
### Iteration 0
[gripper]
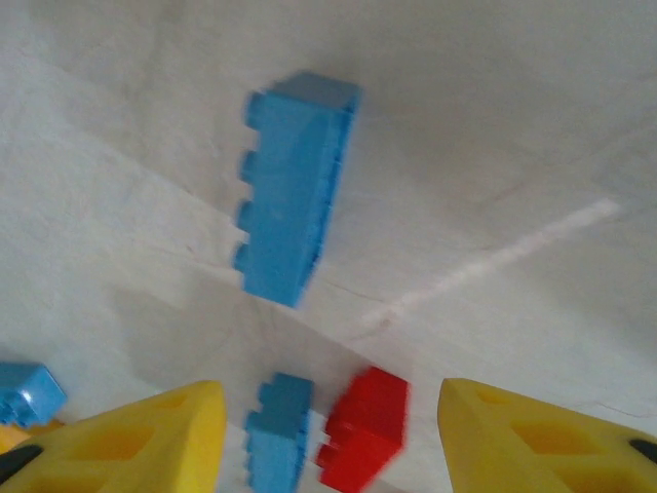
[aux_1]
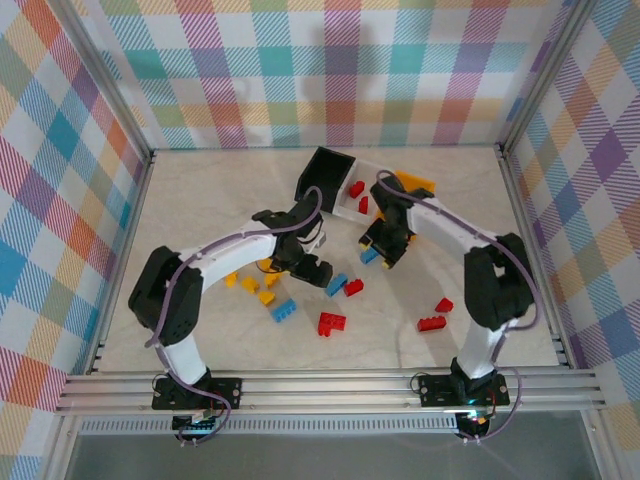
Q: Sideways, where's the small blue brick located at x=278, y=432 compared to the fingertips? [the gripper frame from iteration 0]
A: 21 mm left

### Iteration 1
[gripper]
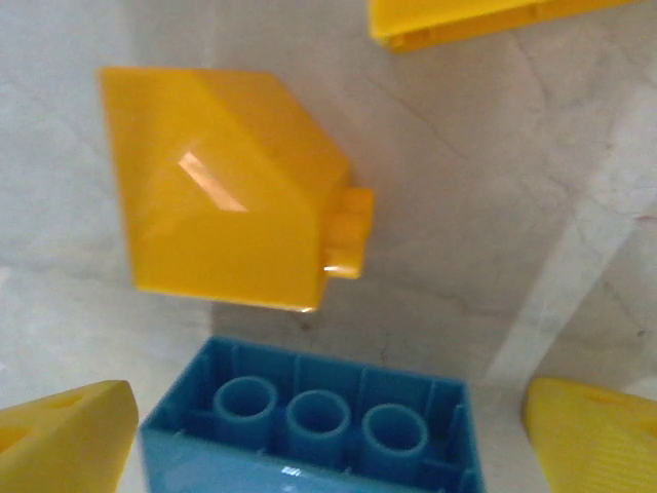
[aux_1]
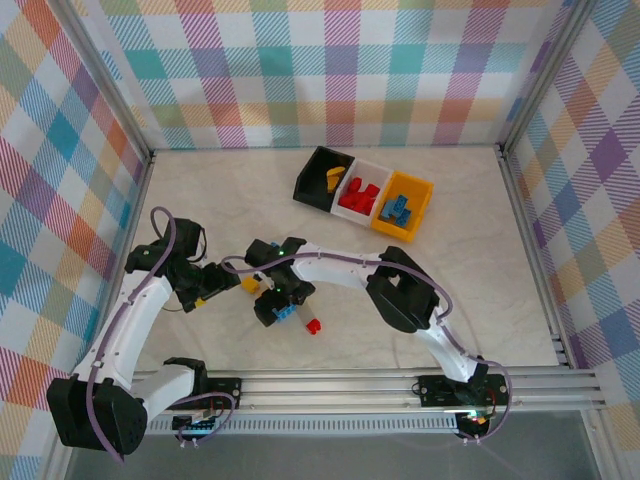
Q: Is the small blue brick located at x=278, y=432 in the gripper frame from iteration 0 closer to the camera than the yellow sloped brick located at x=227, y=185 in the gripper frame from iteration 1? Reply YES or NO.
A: NO
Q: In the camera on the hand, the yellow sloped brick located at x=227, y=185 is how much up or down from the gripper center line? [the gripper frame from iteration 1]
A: 57 mm up
